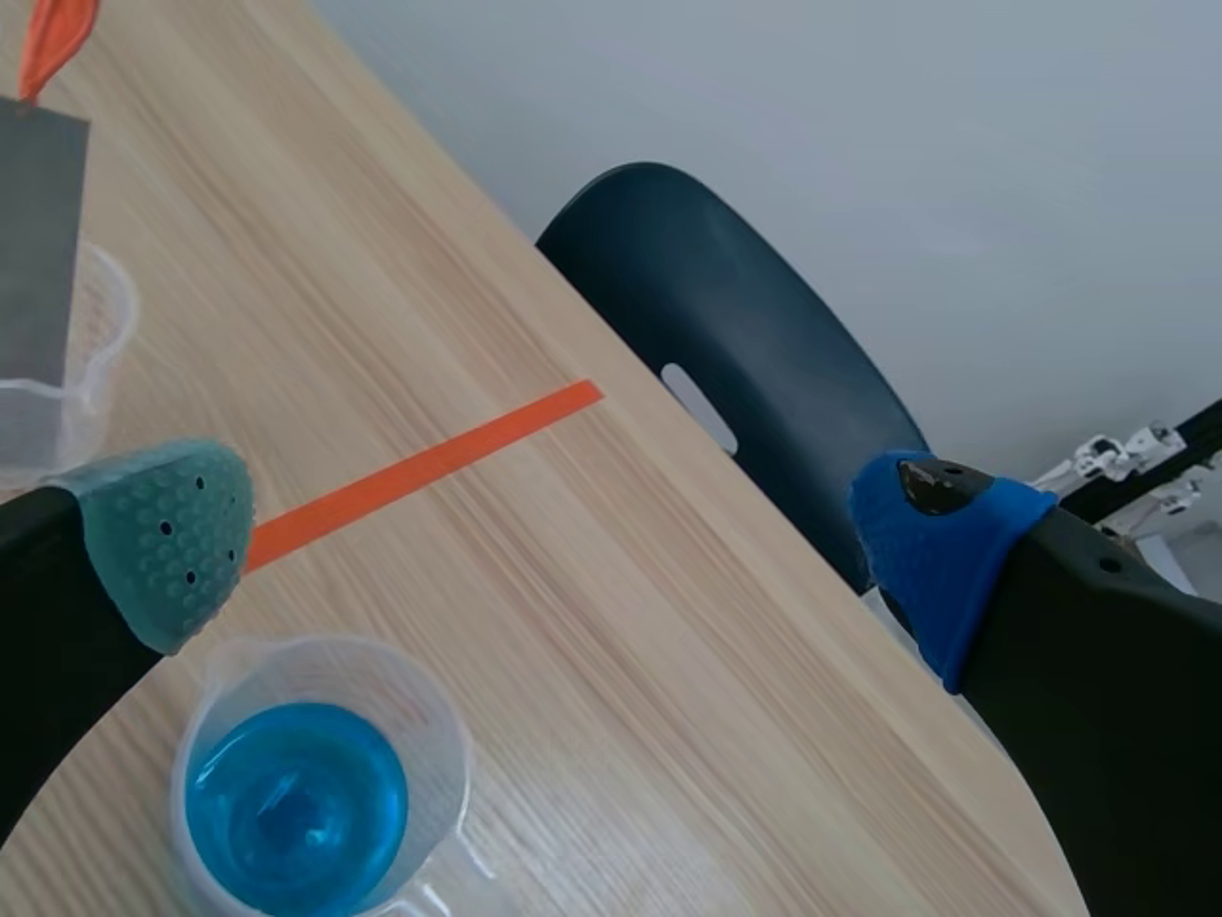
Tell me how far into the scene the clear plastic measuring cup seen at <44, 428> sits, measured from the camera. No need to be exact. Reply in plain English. From the viewpoint of this photo, the clear plastic measuring cup seen at <44, 428> is 13 inches away.
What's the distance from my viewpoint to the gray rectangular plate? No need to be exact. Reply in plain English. In this image, the depth of the gray rectangular plate is roughly 12 inches.
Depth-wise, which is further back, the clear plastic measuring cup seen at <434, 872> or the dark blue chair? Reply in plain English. Given the clear plastic measuring cup seen at <434, 872> and the dark blue chair, the farther one from the lens is the dark blue chair.
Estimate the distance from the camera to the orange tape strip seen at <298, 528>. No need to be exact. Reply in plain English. From the viewpoint of this photo, the orange tape strip seen at <298, 528> is 15 inches away.
